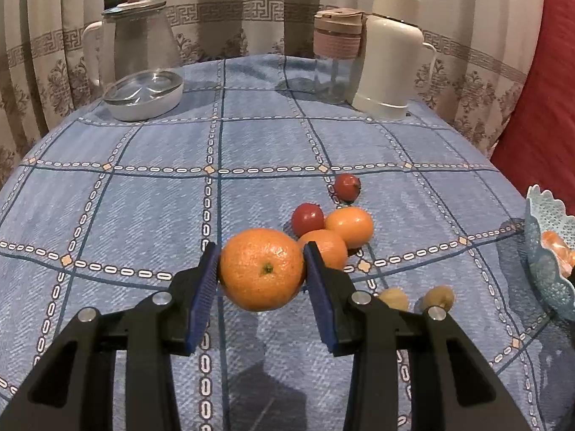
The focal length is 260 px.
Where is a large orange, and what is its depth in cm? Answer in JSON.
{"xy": [260, 262], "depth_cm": 10.4}
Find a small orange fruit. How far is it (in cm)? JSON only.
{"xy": [328, 241], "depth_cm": 17.1}
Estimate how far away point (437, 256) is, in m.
0.195
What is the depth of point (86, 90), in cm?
49.8
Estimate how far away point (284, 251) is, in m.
0.108
